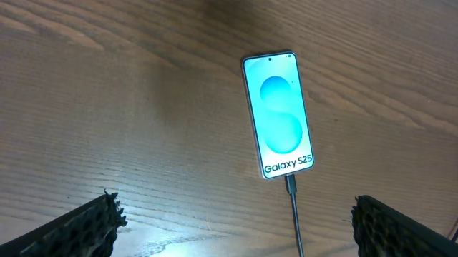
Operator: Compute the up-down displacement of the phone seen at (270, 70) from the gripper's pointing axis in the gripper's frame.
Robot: 0.5 inches up
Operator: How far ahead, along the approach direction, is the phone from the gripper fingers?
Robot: 8.1 inches
